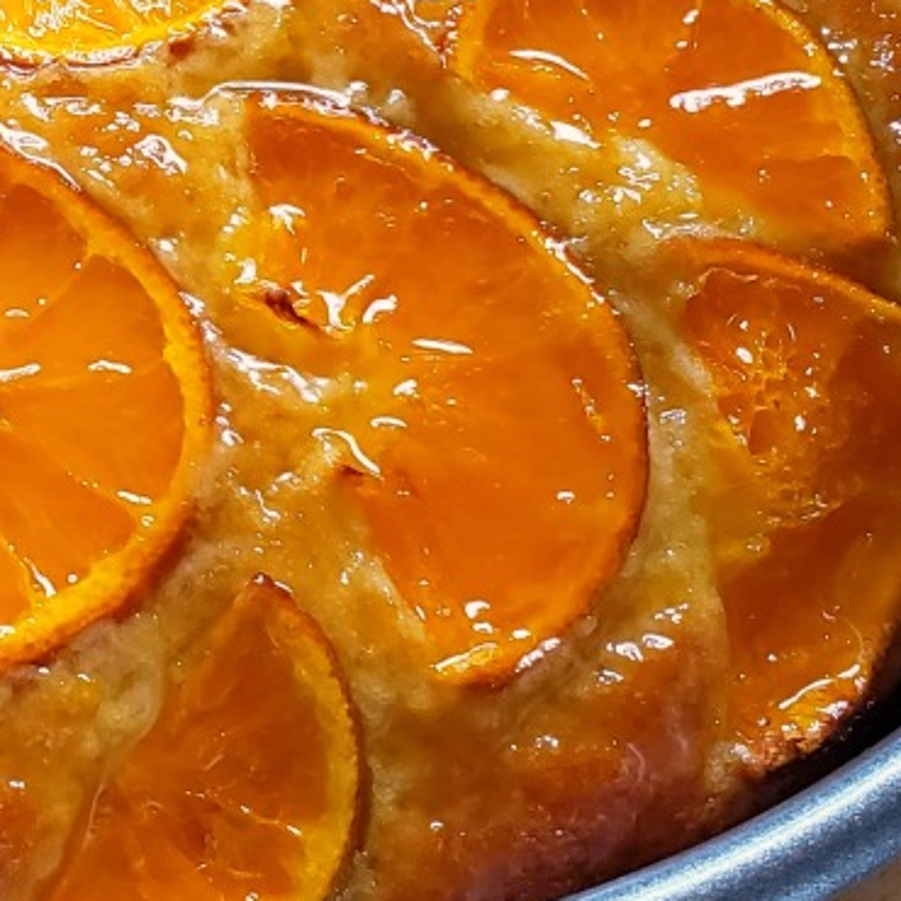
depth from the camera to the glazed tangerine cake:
0.389 meters
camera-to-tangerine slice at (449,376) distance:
0.383 meters
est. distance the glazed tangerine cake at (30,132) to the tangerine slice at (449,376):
0.046 meters
